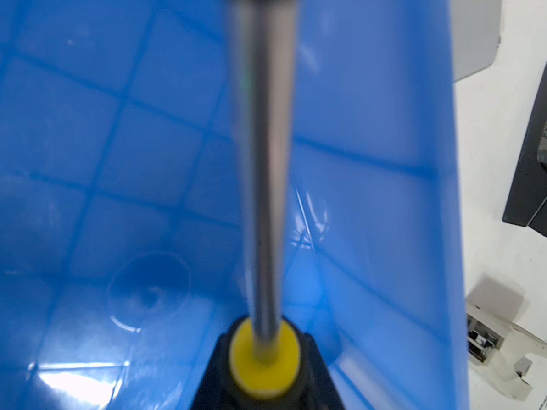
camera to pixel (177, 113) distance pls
3.3 inches from the camera.
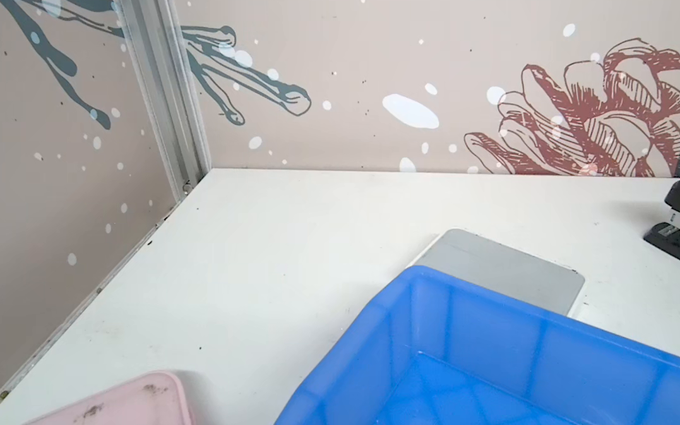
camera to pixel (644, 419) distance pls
7.3 inches from the camera.
